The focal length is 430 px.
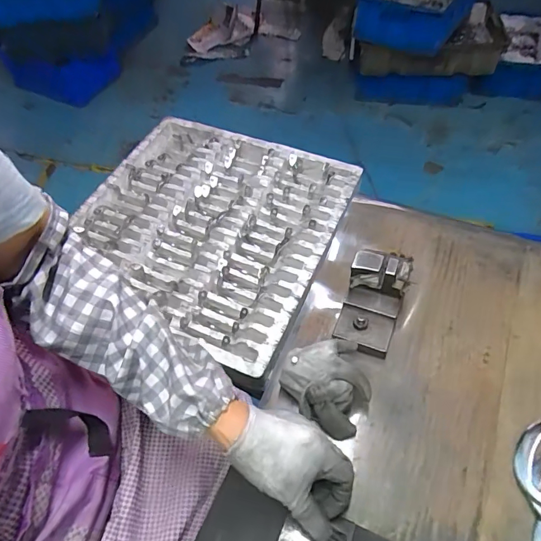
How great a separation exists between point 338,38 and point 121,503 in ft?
7.850

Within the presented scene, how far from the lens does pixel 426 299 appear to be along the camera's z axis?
1.681 feet

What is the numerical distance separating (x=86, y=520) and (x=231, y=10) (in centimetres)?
245.6

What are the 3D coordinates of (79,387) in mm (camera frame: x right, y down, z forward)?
(-209, 128, 467)

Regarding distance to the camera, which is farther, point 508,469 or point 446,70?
point 446,70

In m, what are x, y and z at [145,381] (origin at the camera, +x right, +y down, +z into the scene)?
(-0.107, 0.096, 0.366)

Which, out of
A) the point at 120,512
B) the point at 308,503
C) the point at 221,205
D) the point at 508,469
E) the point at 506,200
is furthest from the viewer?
the point at 506,200

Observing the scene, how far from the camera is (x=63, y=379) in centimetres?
45.5

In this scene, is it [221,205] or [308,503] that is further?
[221,205]

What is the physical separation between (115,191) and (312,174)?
46.8 cm

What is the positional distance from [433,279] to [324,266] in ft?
0.449

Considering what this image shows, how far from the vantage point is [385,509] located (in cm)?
40.1

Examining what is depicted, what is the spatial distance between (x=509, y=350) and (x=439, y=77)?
1699mm

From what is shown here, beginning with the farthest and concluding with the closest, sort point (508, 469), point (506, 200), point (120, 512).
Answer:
point (506, 200) → point (120, 512) → point (508, 469)

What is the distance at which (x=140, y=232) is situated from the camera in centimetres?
90.4

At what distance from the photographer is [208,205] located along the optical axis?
3.200 ft

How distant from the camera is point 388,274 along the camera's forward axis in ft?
1.517

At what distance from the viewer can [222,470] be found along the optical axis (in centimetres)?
50.5

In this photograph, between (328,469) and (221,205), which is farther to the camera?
(221,205)

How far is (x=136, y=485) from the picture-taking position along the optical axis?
0.472m

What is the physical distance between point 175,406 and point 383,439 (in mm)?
221

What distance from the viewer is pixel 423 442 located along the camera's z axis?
0.432m

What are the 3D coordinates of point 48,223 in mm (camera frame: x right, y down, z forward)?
(-185, -39, 356)
